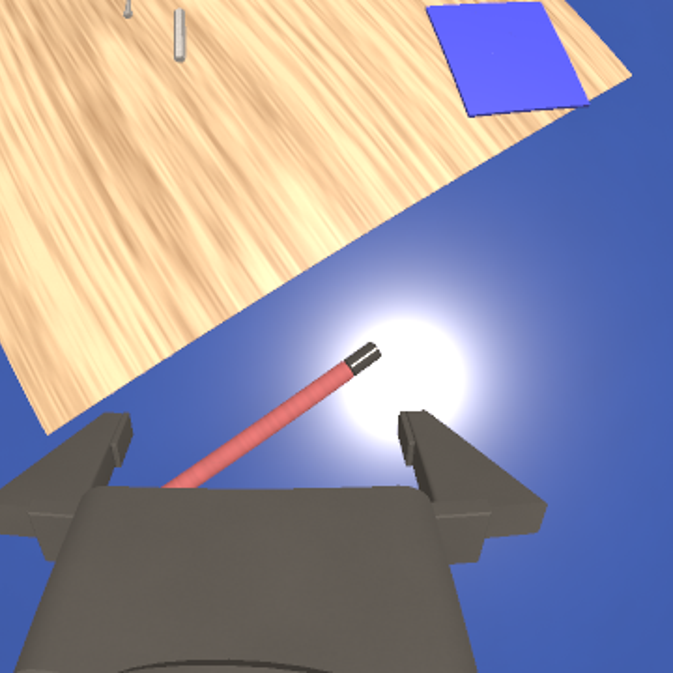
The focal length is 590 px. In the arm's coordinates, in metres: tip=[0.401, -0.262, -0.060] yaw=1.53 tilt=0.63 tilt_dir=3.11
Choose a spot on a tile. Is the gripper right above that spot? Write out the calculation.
Tile: at (505, 58)
Where the gripper would land if lowered straight down: (268, 426)
Offset right in the image ≈ 0.121 m
Offset up in the image ≈ 0.180 m
Image right, in the arm's axes = (cos(yaw), sin(yaw)) = (cos(1.53), sin(1.53)) = (0.041, 0.999)
Image up, in the arm's axes = (-sin(yaw), cos(yaw)) = (-0.999, 0.041)
Move = offset right × image right + offset up × image up = 0.121 × (0.041, 0.999) + 0.180 × (-0.999, 0.041) = (-0.175, 0.128) m
Target = tip + move = (0.401, -0.262) + (-0.175, 0.128) = (0.226, -0.134) m
Distance to move = √((-0.175)² + 0.128²) = 0.217 m
Lined up (within 0.02 m)? 0.217 ≥ 0.02, so no
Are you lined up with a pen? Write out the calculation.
Pen: at (277, 417)
Where the gripper would land if lowered straight down: (268, 426)
Offset right in the image ≈ 0.004 m
Offset up in the image ≈ 0.004 m
Image right, in the arm's axes = (cos(yaw), sin(yaw)) = (cos(1.53), sin(1.53)) = (0.041, 0.999)
Image up, in the arm's axes = (-sin(yaw), cos(yaw)) = (-0.999, 0.041)
Move = offset right × image right + offset up × image up = 0.004 × (0.041, 0.999) + 0.004 × (-0.999, 0.041) = (-0.004, 0.004) m
Target = tip + move = (0.401, -0.262) + (-0.004, 0.004) = (0.397, -0.258) m
Distance to move = √((-0.004)² + 0.004²) = 0.006 m
Lined up (within 0.02 m)? 0.006 < 0.02, so yes
